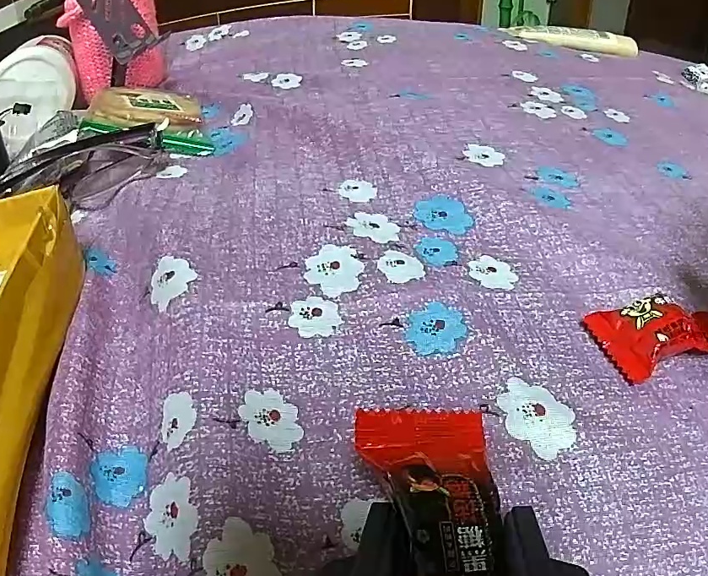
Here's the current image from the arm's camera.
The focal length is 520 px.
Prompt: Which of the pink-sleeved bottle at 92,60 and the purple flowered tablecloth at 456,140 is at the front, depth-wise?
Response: the purple flowered tablecloth

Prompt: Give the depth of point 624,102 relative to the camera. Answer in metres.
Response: 0.345 m

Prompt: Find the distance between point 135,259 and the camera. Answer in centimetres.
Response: 21.0 cm

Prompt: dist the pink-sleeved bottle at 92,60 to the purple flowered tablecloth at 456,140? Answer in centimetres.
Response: 31.6 cm

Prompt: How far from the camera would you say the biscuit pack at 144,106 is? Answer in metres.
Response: 0.295 m

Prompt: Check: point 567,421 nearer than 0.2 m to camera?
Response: yep

